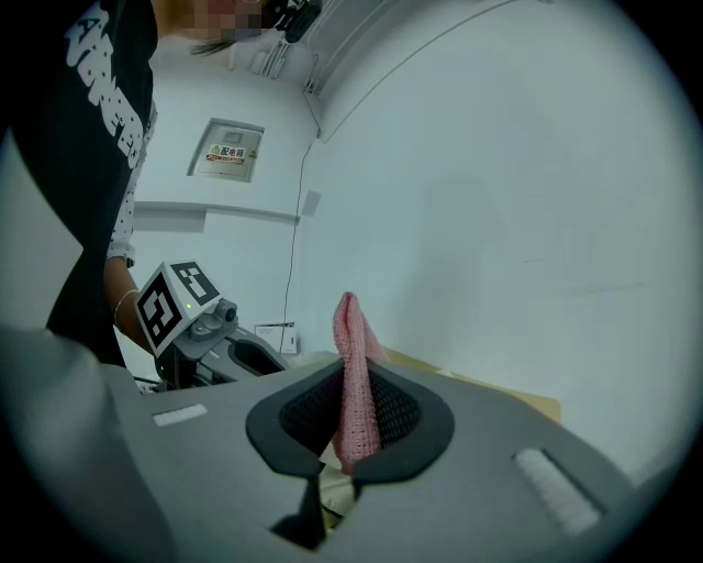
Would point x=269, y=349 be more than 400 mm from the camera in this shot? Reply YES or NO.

NO

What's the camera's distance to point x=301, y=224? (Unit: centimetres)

Point x=301, y=224 sits about 121.0 cm away.

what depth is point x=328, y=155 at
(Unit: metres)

It's about 1.057 m away.

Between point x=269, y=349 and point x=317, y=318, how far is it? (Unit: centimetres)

Just about 85.0 cm.

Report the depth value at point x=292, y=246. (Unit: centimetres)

Close to 118.3 cm.

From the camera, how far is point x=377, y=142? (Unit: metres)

I'd estimate 0.654 m.

